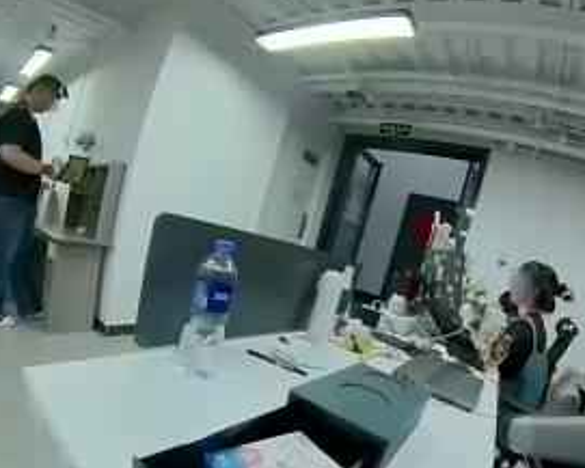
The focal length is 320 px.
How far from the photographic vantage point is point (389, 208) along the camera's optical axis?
14.113 feet

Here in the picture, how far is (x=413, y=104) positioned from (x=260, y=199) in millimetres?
1996

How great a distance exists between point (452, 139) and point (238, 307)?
381.8 cm

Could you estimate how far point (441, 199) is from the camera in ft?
12.51

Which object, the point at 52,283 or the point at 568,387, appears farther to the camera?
the point at 52,283

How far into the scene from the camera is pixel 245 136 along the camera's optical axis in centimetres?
307.4

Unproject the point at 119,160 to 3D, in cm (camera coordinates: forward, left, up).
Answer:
(242.0, 128.9, 59.5)

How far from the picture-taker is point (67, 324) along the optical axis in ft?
7.21

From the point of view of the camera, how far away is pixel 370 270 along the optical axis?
14.042ft

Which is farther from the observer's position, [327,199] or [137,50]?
[327,199]

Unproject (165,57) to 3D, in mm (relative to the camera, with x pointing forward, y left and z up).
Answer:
(2329, 920, 1318)

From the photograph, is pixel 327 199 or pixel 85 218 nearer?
pixel 85 218

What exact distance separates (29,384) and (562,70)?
334.3cm

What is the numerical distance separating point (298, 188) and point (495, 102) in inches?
88.52

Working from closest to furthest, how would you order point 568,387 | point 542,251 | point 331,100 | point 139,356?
point 139,356, point 568,387, point 542,251, point 331,100

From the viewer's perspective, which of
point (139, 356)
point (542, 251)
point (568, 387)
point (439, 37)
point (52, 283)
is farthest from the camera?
point (542, 251)

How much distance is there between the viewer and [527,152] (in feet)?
10.37

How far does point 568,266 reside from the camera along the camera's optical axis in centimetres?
270.4

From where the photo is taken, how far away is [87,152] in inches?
105.66

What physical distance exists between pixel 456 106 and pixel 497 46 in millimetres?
1057

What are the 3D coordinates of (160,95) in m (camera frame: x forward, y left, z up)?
(2.373, 0.951, 1.035)

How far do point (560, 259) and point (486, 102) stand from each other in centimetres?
176.3

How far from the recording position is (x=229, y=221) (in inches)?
122.97
